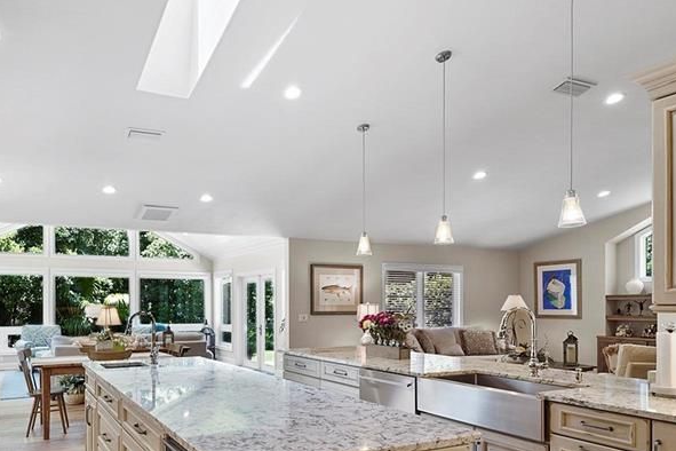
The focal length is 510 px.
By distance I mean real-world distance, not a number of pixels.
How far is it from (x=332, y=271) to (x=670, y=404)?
18.3ft

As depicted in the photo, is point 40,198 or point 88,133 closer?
point 88,133

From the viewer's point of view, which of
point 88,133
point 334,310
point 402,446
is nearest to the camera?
point 402,446

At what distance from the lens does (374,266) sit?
8.32 metres

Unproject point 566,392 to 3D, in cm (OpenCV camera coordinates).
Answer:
(113, 86, 277)

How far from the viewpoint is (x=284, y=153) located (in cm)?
496

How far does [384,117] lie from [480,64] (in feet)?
2.83

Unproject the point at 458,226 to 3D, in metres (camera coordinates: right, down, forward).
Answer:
(1.67, 0.06, 7.92)

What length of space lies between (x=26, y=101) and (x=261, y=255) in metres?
5.72

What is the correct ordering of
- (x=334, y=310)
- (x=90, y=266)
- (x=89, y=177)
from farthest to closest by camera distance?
(x=90, y=266) → (x=334, y=310) → (x=89, y=177)

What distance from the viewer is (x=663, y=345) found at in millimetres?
2758

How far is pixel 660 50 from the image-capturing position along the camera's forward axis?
4.24 metres

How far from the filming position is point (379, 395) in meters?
3.77

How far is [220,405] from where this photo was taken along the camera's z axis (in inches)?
84.7

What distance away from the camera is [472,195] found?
6.76 m

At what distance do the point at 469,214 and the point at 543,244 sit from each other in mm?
2634

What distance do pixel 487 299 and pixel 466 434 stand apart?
8.00 m

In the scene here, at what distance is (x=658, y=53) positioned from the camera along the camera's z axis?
4.27m

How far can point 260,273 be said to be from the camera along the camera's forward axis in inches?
348

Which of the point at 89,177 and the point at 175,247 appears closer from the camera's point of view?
the point at 89,177

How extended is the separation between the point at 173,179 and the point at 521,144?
3.46 metres

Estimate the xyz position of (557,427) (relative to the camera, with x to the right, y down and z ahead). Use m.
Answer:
(1.06, 1.01, 2.66)

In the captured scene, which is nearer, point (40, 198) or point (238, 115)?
point (238, 115)
